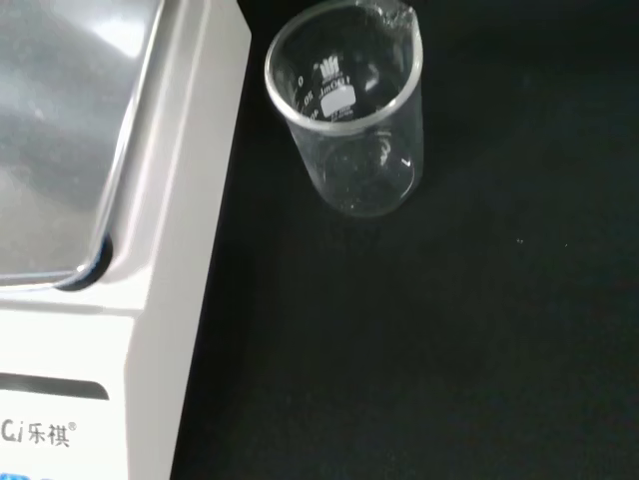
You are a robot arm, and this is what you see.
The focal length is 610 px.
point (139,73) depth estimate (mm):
221
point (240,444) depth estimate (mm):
238
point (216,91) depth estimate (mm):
260
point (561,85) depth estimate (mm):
269
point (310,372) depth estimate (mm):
243
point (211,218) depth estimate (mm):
259
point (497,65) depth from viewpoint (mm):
278
